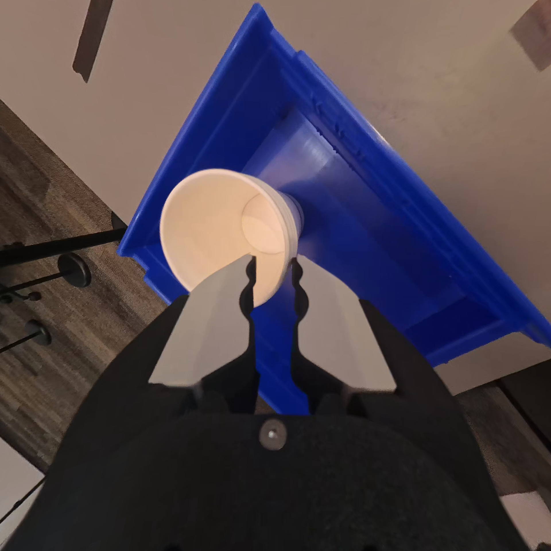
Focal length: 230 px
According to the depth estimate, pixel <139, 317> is 151.4cm from the camera.
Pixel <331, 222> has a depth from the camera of 25.1cm.
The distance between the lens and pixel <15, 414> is 270.1cm.
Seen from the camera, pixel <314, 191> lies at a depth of 24.5cm.
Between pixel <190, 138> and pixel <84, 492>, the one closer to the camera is pixel <84, 492>.
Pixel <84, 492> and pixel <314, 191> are 25.2cm apart.
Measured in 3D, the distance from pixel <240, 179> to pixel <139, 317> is 166.6cm.
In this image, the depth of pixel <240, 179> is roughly 13.2cm.
